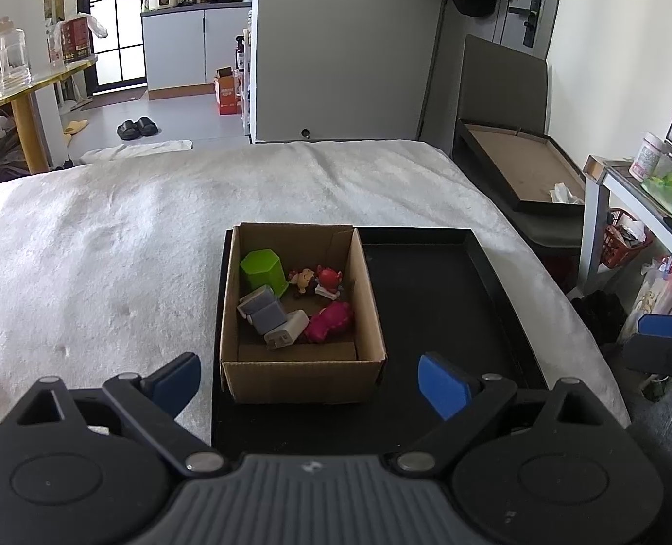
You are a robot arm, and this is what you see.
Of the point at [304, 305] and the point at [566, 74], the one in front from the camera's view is the point at [304, 305].
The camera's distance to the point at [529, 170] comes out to 0.826 m.
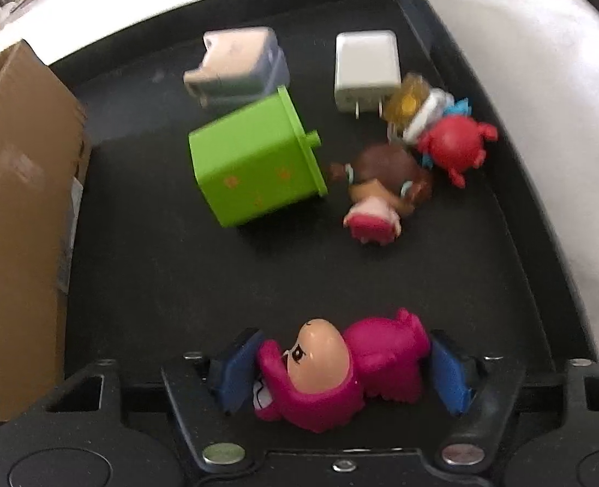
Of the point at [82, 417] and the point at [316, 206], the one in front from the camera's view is the point at [82, 417].
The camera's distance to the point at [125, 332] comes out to 0.169 m.
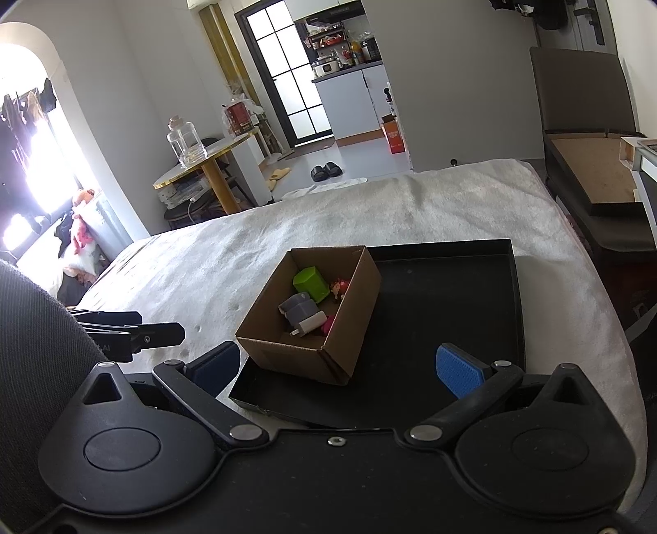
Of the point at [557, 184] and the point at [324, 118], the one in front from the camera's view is the point at [557, 184].
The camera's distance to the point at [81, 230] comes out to 1.789 m.
